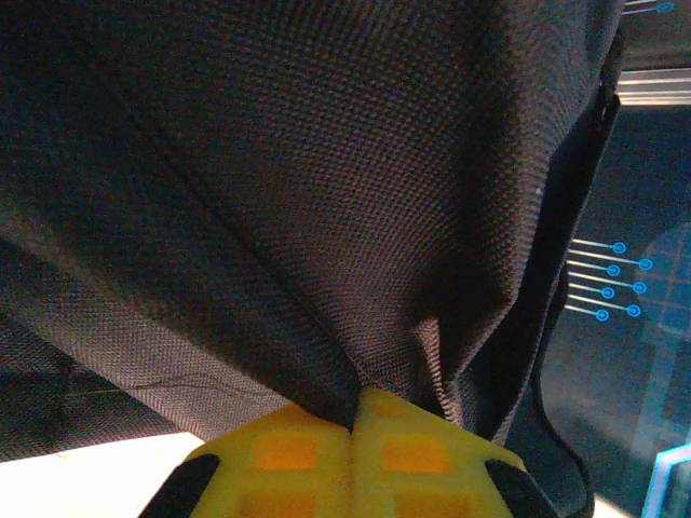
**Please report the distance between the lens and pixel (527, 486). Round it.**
0.06 meters or so.

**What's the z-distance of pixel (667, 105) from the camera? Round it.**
That's 0.64 meters.

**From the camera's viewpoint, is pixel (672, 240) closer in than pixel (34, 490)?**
no

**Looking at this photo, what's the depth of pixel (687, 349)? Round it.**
It's 0.60 meters away.

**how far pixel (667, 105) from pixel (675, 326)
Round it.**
I'd say 0.34 meters.

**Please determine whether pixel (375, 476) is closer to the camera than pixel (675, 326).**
yes

